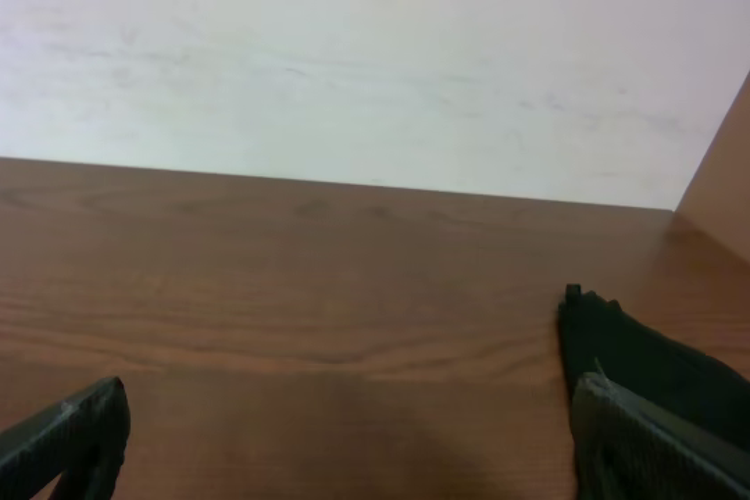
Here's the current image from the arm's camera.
tool tip to the black fabric near [743, 410]: 38.9 cm
